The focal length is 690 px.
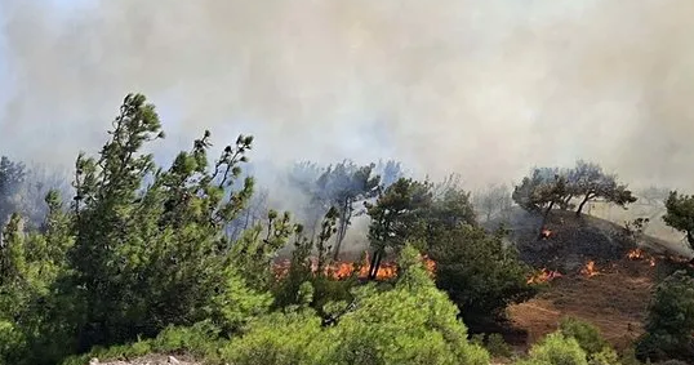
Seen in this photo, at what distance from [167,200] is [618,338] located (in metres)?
13.0

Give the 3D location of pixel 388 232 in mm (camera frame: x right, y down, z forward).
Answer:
(1754, 2105, 28776)

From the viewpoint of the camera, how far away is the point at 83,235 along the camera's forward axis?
32.5 ft

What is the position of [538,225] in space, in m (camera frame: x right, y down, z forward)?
(9.76, 2.17, 34.90)

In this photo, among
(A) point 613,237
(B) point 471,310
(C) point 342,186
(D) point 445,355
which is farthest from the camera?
(C) point 342,186

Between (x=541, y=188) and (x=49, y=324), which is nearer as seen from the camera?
(x=49, y=324)

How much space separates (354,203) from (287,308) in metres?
27.6

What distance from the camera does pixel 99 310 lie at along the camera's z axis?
962 centimetres

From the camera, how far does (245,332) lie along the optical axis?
9804mm

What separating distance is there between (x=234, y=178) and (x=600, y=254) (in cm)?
2466

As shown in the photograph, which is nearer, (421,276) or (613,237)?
(421,276)

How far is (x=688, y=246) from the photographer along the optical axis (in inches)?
1252

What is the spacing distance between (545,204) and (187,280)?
88.9 ft

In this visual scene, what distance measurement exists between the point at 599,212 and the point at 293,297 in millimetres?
32044

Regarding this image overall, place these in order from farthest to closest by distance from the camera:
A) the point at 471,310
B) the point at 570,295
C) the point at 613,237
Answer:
the point at 613,237 > the point at 570,295 > the point at 471,310

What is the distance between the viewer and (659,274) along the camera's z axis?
28683mm

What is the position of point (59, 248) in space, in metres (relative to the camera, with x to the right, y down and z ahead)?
(-4.19, 0.97, 10.25)

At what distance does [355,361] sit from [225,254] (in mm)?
4387

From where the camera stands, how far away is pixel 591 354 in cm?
1328

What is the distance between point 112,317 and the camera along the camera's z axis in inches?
378

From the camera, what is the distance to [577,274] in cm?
2998

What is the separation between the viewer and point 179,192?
1125 cm

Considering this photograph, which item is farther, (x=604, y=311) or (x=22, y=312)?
(x=604, y=311)
